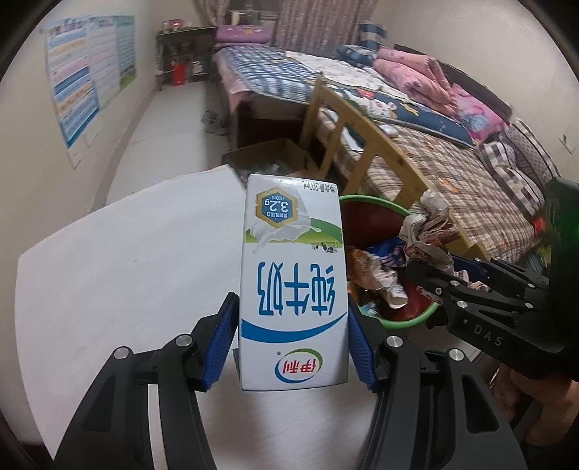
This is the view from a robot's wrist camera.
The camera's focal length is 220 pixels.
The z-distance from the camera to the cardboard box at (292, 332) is 9.3cm.
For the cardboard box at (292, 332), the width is 5.0cm.
